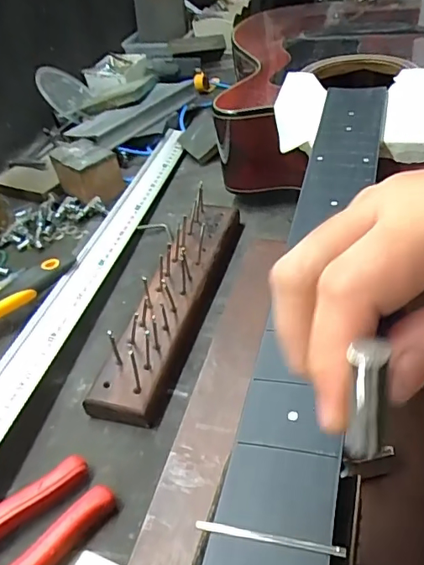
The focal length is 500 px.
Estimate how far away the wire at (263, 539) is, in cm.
17.6
